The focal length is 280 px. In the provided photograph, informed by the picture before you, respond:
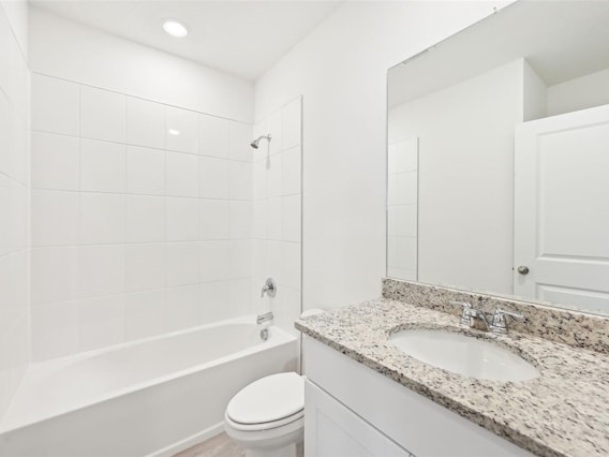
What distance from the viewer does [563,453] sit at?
1.34 ft

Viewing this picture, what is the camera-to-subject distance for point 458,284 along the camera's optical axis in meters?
1.10

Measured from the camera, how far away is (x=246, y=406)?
1301 mm

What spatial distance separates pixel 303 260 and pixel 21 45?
192cm

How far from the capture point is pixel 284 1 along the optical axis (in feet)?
5.11

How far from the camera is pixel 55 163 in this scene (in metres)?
1.72

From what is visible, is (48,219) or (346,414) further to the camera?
(48,219)

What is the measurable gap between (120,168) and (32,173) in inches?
16.6

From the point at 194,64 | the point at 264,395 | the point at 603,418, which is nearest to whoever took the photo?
the point at 603,418

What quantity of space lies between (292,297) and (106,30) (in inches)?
83.9

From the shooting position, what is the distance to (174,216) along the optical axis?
211 cm

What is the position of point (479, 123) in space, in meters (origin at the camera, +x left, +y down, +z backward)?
(-0.68, -0.41, -1.06)

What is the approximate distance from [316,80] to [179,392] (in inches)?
78.3

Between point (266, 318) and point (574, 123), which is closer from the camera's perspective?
point (574, 123)

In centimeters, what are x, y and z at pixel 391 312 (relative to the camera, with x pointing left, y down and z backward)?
(-35, 34, -111)

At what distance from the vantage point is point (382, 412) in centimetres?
71

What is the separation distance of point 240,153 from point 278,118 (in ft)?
1.56

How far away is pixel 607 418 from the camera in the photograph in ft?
1.58

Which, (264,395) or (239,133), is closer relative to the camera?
(264,395)

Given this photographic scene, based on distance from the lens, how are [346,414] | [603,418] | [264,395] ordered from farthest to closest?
[264,395]
[346,414]
[603,418]

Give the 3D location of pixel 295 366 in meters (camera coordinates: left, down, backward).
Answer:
(0.06, 0.96, -1.95)

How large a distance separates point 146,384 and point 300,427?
2.69 ft

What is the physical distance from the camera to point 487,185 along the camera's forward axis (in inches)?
40.6
